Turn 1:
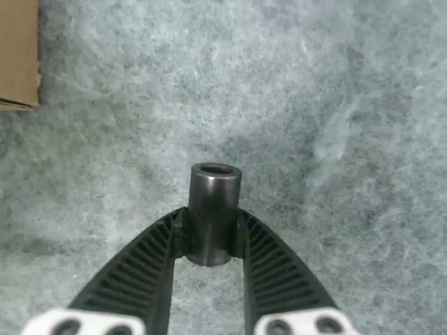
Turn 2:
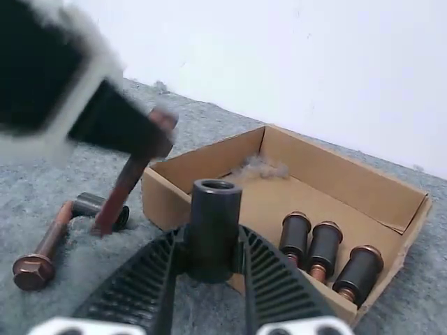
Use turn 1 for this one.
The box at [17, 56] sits 12.5 cm from the camera.
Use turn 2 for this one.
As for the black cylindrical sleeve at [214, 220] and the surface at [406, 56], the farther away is the surface at [406, 56].
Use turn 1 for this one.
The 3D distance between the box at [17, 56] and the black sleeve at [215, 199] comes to 9.8 cm.
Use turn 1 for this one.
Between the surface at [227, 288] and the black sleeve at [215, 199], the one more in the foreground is the black sleeve at [215, 199].
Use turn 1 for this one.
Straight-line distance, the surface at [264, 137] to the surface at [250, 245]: 5.2 cm.
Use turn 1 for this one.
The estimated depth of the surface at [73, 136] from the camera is 14.3 cm.
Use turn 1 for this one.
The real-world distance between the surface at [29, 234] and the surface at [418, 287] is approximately 17.4 cm.
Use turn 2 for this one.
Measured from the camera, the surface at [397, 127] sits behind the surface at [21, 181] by 15.5 cm.
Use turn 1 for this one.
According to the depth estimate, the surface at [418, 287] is 13.5 cm from the camera.
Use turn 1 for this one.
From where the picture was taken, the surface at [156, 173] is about 14.1 cm away.
